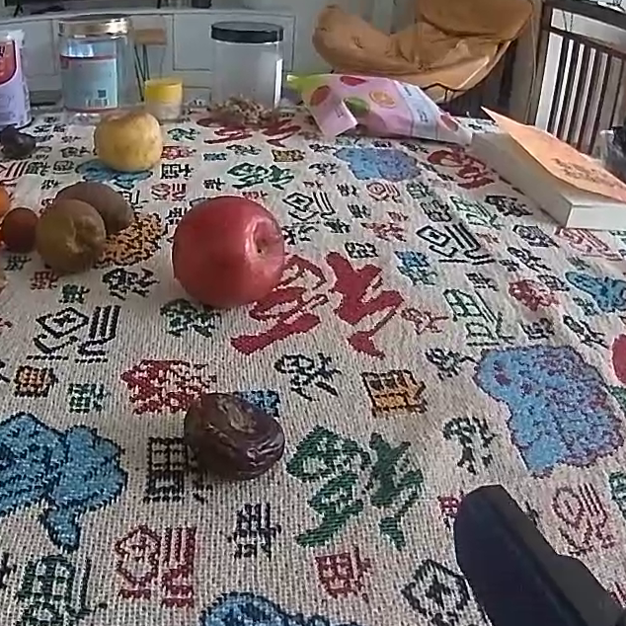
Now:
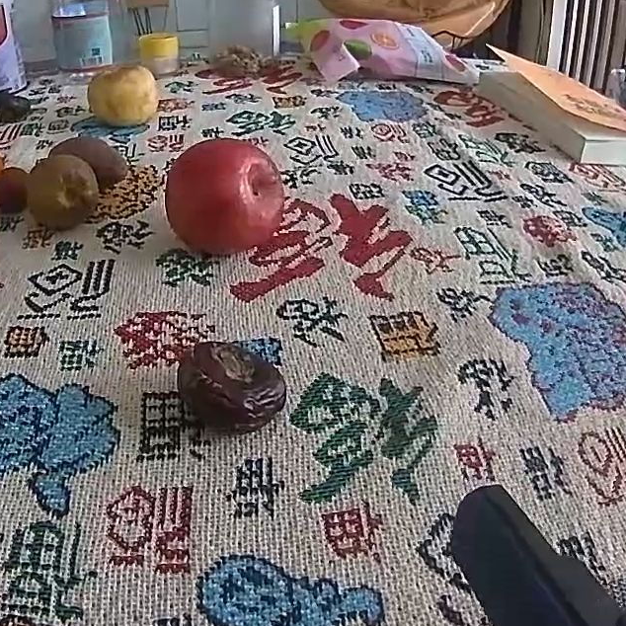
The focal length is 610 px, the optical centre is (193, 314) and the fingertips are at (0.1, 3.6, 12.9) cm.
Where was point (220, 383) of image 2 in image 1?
[226, 433]
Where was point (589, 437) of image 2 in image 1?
[563, 492]
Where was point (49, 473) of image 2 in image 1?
[60, 509]
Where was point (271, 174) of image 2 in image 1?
[273, 232]
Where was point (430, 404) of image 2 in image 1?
[416, 458]
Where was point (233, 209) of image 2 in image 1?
[238, 266]
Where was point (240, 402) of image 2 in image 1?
[243, 451]
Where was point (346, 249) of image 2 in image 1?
[340, 307]
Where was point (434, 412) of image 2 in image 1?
[420, 466]
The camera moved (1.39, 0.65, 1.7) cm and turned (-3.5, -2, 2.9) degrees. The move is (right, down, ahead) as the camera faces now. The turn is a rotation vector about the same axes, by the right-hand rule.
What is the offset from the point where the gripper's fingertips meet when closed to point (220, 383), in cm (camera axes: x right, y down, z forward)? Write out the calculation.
In image 1: (226, 433)
Lens distortion: small
With the camera's turn undone = (226, 433) rotated by (3.5, 2, -2.9) degrees = (252, 393)
Parallax in x = 252 - 220 = 32 px
Pixels from centre = 252 - 193 = 59 px
Depth = (focal length * move right - pixels from centre * move ahead) / parallax = (610 * 1.39 - 59 * 1.7) / 32 = (847.9 - 100.3) / 32 = 747.6 / 32 = 23.4 cm
Right of the camera = (x - centre x) * depth / focal length = (220 - 193) * 23.4 / 610 = 1.0 cm
Down from the camera = (y - centre y) * depth / focal length = (383 - 314) * 23.4 / 610 = 2.6 cm
Offset = (right, down, depth) - fingertips = (1.0, 2.6, 23.4) - (0.1, 3.6, 12.9) = (0.9, -1.0, 10.5) cm
If I closed now, would that point be between the fingertips? no
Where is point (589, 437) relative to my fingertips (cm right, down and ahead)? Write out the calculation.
In image 1: (563, 492)
Lens distortion: too large to triangulate
Depth by eye: about 22.3 cm
Right of the camera: about 17.4 cm
Down from the camera: about 5.4 cm
Offset = (right, down, depth) - fingertips = (17.4, 5.4, 22.3) - (0.1, 3.6, 12.9) = (17.3, 1.8, 9.4) cm
If I closed now, would that point be between the fingertips? no
